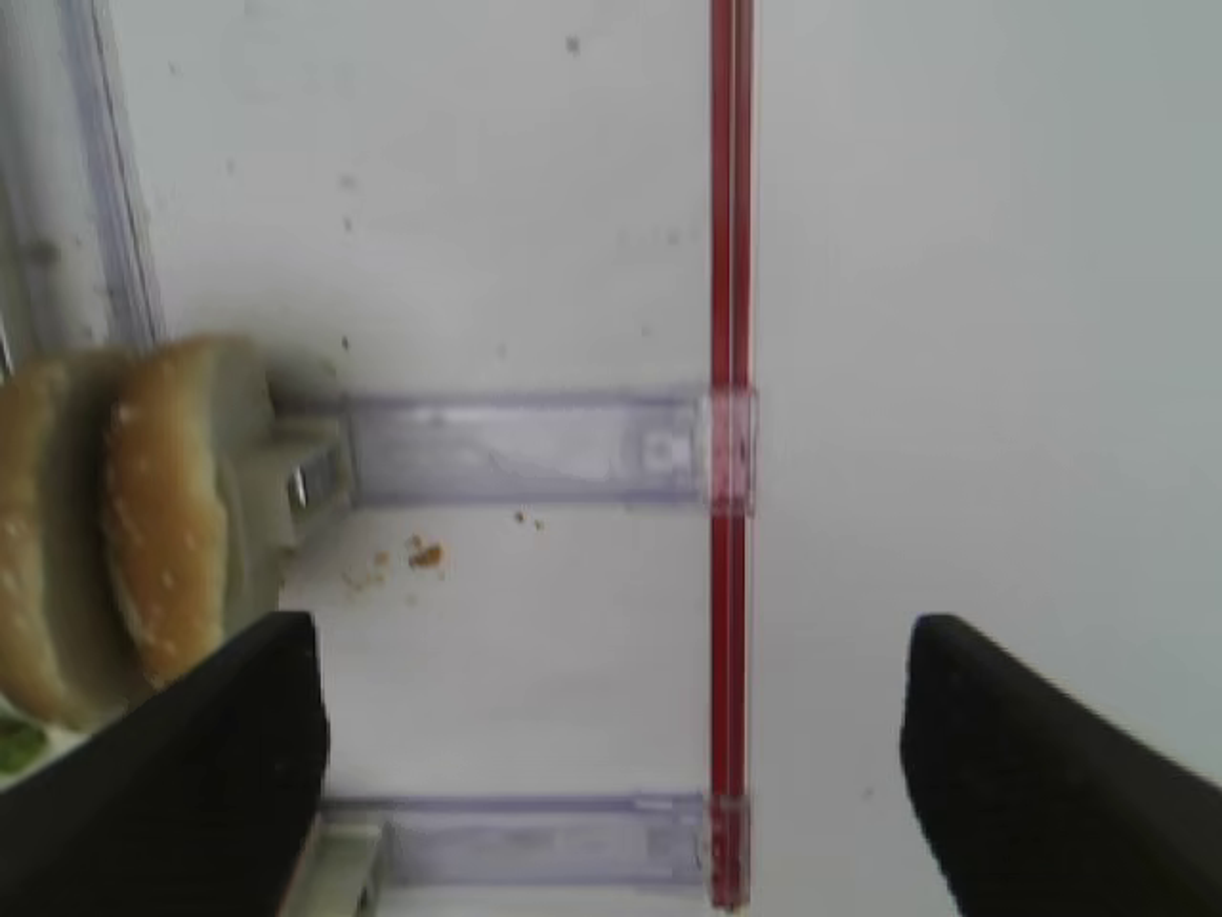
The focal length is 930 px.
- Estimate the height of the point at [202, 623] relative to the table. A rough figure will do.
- Around 8 centimetres
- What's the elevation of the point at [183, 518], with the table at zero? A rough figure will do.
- Around 8 centimetres
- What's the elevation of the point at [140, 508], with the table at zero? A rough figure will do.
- Around 8 centimetres
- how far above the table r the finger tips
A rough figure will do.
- Around 15 centimetres
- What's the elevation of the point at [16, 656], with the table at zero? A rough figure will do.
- Around 10 centimetres
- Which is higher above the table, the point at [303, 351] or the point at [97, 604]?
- The point at [97, 604]
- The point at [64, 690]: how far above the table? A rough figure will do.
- Around 10 centimetres
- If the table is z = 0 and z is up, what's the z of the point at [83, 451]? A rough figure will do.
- Around 8 centimetres
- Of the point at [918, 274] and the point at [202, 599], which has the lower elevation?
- The point at [918, 274]
